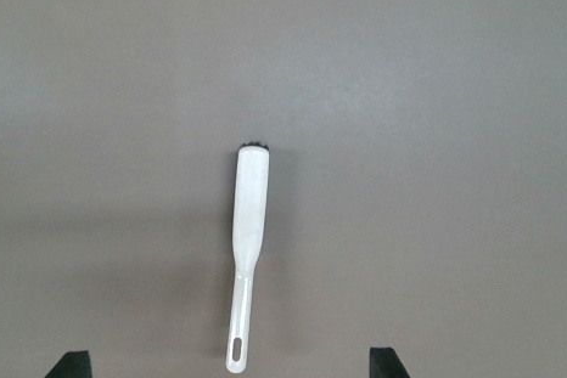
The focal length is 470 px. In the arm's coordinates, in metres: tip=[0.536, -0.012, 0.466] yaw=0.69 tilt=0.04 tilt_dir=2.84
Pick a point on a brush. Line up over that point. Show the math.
Brush: at (248, 207)
Spot straight below the gripper: (258, 206)
Offset right in the image: about -0.012 m
Offset up in the image: about 0.000 m
Image right, in the arm's axes = (cos(yaw), sin(yaw)) = (cos(0.69), sin(0.69)) = (0.771, 0.637)
Image up, in the arm's axes = (-sin(yaw), cos(yaw)) = (-0.637, 0.771)
Move = offset right * image right + offset up * image up = -0.012 * (0.771, 0.637) + 0.000 * (-0.637, 0.771) = (-0.009, -0.008) m
Target = tip + move = (0.536, -0.012) + (-0.009, -0.008) = (0.527, -0.020) m
Distance to move = sqrt((-0.009)^2 + (-0.008)^2) = 0.012 m
Already lined up (within 0.02 m)? 0.012 < 0.02, so yes
